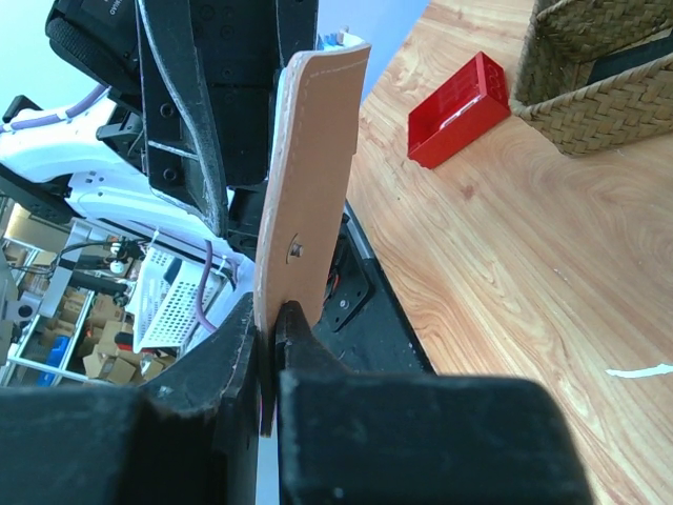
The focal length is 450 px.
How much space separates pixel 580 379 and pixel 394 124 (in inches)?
15.76

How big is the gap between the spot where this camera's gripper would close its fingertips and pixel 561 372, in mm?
215

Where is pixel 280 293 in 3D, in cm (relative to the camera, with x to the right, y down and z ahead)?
(-1.5, 1.1, 11.7)

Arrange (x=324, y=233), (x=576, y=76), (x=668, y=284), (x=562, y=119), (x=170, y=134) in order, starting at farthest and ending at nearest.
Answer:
(x=576, y=76) → (x=562, y=119) → (x=668, y=284) → (x=170, y=134) → (x=324, y=233)

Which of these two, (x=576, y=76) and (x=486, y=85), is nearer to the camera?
(x=576, y=76)

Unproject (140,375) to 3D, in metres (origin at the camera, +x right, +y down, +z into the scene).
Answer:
(-1.607, 1.005, 3.545)

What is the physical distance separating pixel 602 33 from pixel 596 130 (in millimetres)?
86

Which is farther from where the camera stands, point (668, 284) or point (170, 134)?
point (668, 284)

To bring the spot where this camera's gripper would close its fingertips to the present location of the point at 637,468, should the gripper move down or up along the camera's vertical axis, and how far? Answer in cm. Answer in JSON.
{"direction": "down", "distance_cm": 8.9}

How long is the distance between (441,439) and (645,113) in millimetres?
309

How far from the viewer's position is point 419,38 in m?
0.628

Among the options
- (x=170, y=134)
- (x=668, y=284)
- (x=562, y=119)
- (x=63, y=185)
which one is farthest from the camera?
(x=63, y=185)

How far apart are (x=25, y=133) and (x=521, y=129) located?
1.525 ft

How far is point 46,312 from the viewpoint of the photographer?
2.645 ft

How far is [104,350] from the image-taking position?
3.673 m

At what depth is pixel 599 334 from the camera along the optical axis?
0.905 ft

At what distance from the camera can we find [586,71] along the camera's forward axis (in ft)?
1.167

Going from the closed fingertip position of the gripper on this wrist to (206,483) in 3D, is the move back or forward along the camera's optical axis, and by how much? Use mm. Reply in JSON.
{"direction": "back", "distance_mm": 90}

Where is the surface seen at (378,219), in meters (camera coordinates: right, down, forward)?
(0.046, -0.038, 0.528)

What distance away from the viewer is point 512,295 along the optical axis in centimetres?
33.5

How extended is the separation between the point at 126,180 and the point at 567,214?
16.46 inches

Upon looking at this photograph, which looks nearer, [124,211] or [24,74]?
[124,211]

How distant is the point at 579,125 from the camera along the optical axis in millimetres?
301

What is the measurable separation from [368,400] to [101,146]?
1.325 feet

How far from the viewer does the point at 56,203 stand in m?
0.485

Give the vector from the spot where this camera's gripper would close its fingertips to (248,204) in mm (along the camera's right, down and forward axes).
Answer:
(-72, -68, 322)

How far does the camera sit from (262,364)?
0.103 metres
